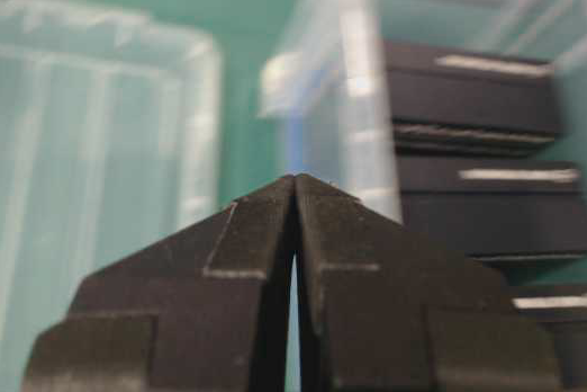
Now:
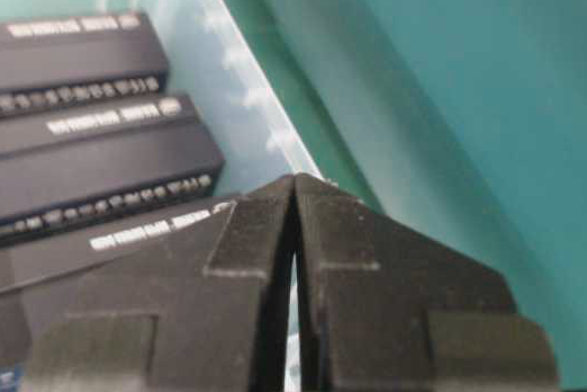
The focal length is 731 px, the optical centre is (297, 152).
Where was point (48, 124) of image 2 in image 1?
[459, 170]
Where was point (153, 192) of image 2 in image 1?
[524, 256]
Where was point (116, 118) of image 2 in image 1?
[515, 178]
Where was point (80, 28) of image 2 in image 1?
[491, 67]
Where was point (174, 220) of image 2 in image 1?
[546, 298]
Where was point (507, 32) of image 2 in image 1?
out of view
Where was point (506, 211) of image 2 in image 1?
out of view
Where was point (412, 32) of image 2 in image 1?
out of view
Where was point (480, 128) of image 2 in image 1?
out of view
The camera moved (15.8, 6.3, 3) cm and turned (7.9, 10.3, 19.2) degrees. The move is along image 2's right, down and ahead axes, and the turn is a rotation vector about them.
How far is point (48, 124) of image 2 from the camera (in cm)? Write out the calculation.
Same point in image 1: (459, 170)
Lens distortion: small
Without the rotation = (459, 170) rotated by (-7.9, -10.3, -19.2) degrees = (342, 236)
Shift in x = 342 - 48 = 294 px
Pixels from centre = 342 - 297 = 45 px
Depth = (focal length × move right - pixels from centre × move ahead) / shift = (731 × 15.8 - 45 × 3) / 294 = (11549.8 - 135) / 294 = 11414.8 / 294 = 38.8 cm
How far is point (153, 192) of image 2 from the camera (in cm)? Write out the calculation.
Same point in image 1: (524, 256)
Lens distortion: small
Without the rotation = (524, 256) rotated by (-7.9, -10.3, -19.2) degrees = (429, 295)
Shift in x = 429 - 153 = 276 px
Pixels from centre = 429 - 297 = 132 px
Depth = (focal length × move right - pixels from centre × move ahead) / shift = (731 × 15.8 - 132 × 3) / 276 = (11549.8 - 396) / 276 = 11153.8 / 276 = 40.4 cm
